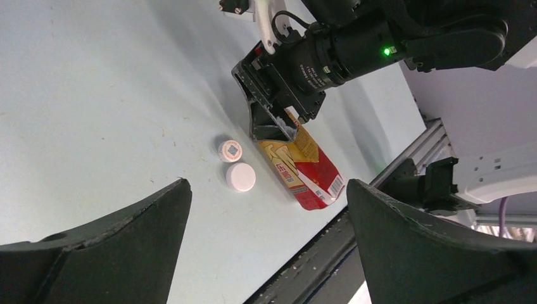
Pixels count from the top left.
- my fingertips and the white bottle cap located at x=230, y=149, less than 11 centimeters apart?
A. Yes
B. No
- B
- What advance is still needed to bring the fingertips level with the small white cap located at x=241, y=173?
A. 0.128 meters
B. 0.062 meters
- A
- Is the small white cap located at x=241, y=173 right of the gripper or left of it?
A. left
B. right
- A
